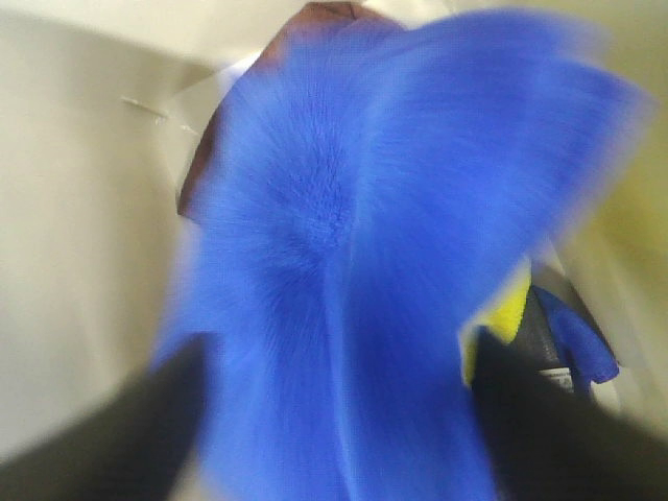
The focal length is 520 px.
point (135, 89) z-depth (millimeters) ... 382
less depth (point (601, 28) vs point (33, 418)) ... point (601, 28)
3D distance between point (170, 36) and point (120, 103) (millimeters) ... 61
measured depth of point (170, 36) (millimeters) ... 376
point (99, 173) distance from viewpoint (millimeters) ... 386
